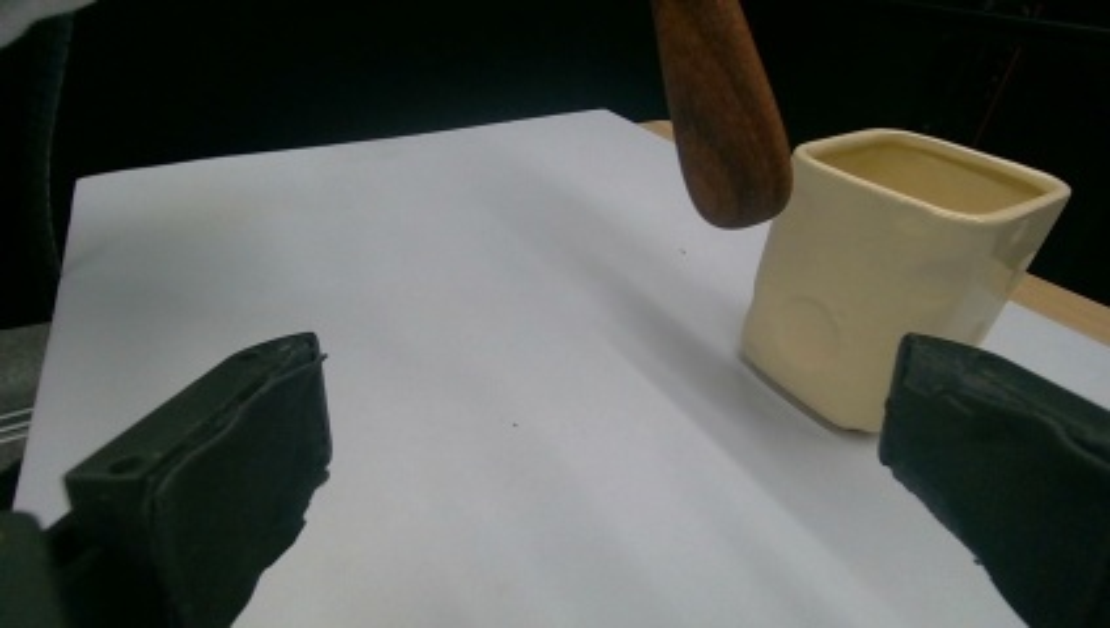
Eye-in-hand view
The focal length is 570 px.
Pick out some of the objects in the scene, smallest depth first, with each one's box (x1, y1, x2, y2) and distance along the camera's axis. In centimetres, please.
1. brown wooden handle: [652, 0, 791, 228], 17.6 cm
2. cream ceramic cup: [741, 131, 1071, 432], 20.5 cm

